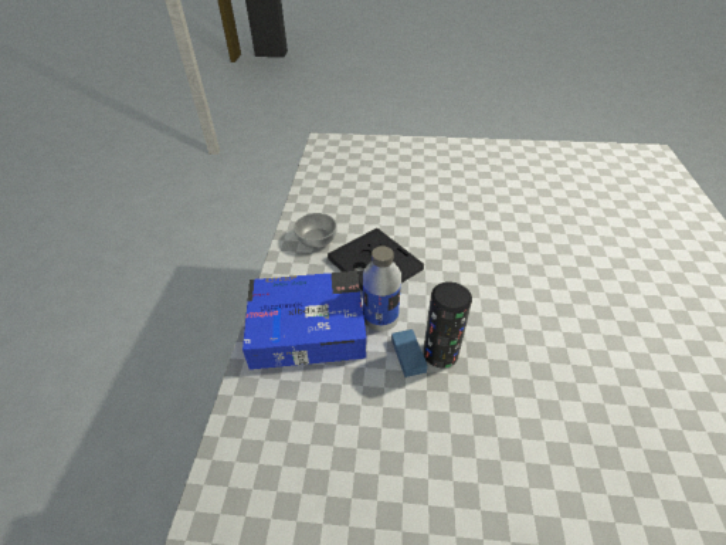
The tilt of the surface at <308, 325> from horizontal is 0°.
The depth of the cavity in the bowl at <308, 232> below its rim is 2.8 centimeters.
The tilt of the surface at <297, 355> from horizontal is 90°.
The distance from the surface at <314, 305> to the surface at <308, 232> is 23.0 centimeters.
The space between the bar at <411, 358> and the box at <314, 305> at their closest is 4.2 centimeters.
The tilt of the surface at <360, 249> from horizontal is 6°.
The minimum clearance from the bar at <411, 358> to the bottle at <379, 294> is 1.9 centimeters.
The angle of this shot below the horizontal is 45°.
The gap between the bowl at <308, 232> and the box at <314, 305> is 9.9 centimeters.
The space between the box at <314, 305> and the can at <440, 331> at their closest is 8.4 centimeters.
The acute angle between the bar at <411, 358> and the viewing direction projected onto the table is 13°.
